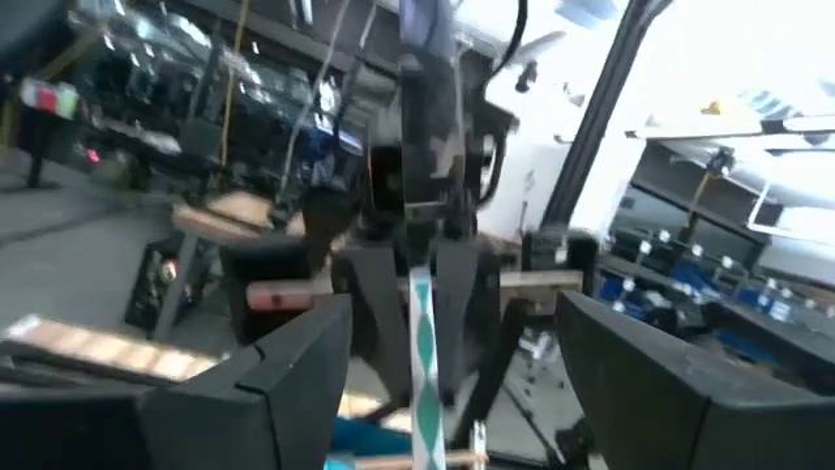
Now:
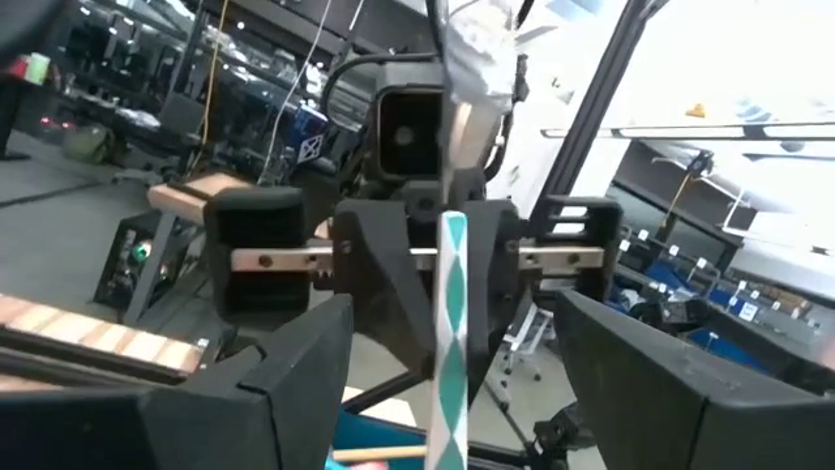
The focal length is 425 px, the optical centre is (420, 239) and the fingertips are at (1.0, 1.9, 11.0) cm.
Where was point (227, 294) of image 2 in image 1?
[245, 323]
